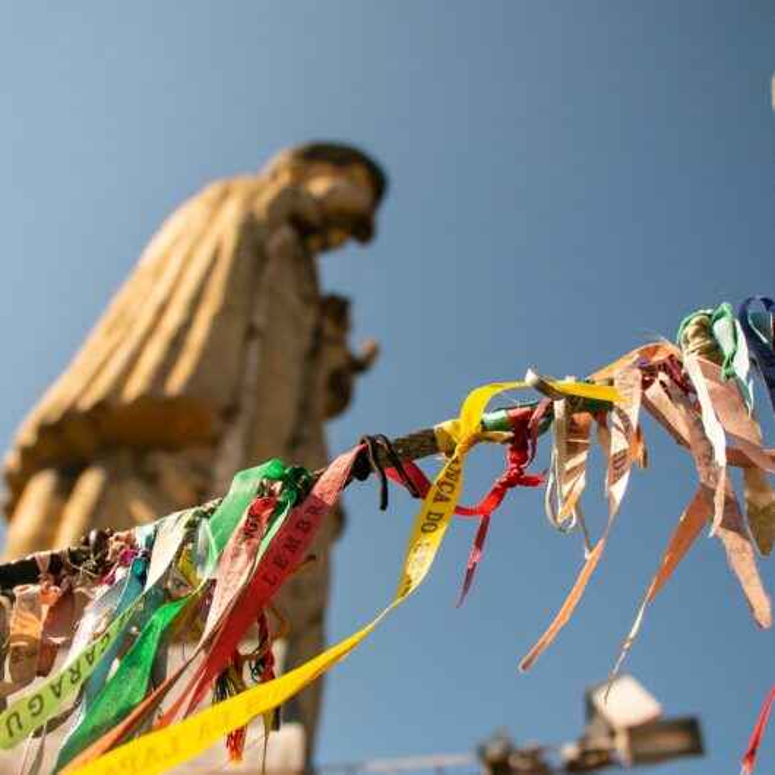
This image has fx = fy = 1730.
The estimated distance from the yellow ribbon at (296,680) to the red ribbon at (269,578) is 5.2 cm.
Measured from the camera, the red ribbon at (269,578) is 56.6 cm away.
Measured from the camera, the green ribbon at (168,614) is 57.6 cm away.
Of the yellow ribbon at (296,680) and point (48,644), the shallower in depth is the yellow ribbon at (296,680).
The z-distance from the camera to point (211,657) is 54.7 cm.
